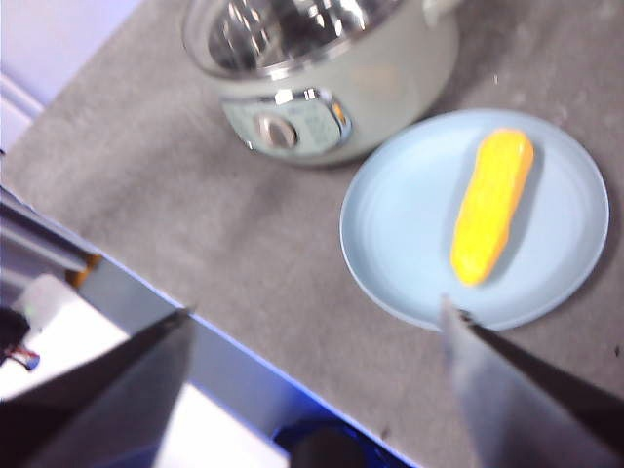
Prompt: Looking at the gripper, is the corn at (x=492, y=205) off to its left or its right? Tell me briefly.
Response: I'd say right.

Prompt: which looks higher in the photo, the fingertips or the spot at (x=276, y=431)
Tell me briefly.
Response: In the photo, the fingertips appear higher than the spot at (x=276, y=431).

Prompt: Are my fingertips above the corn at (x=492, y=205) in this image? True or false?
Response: False.

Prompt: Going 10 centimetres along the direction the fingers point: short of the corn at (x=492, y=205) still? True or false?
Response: true

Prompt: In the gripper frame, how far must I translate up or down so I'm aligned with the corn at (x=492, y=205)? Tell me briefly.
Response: Shift 2.6 centimetres down.

